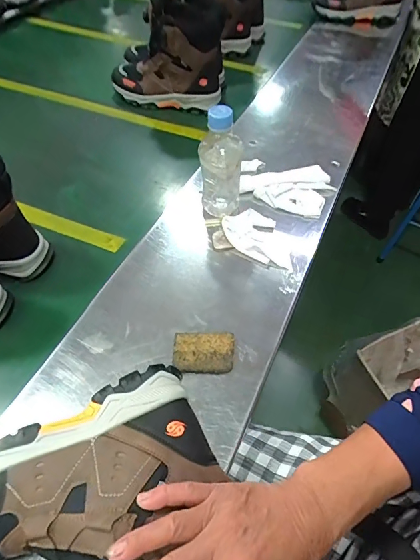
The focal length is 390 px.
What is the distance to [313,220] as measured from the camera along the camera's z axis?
608 millimetres

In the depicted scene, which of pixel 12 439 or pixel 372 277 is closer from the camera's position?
pixel 12 439

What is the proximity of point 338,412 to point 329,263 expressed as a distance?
70.6 centimetres

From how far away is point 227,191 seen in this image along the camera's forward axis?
593 mm

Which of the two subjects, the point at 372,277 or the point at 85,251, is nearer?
the point at 85,251

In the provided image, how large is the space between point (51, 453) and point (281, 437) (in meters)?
0.273

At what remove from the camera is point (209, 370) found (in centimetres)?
44.6

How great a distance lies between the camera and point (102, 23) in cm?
148.9

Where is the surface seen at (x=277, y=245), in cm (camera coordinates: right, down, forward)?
(9.8, -5.1, 56.9)

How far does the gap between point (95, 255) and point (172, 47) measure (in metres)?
0.484

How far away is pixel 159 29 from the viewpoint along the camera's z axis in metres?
0.778

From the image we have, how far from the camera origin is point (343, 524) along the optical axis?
282 mm

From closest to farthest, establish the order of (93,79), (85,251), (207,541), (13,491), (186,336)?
1. (207,541)
2. (13,491)
3. (186,336)
4. (85,251)
5. (93,79)

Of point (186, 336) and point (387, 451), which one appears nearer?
point (387, 451)

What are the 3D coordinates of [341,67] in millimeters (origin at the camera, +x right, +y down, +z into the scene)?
(362, -584, 1079)

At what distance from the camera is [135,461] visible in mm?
318

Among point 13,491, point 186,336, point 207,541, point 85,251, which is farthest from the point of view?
point 85,251

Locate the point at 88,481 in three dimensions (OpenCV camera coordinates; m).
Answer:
(-0.094, 0.155, 0.304)

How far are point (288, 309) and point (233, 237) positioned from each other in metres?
0.139

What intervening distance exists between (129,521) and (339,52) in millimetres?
1192

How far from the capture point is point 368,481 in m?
0.298

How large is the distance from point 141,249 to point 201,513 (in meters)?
0.368

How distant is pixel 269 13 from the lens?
1.629 m
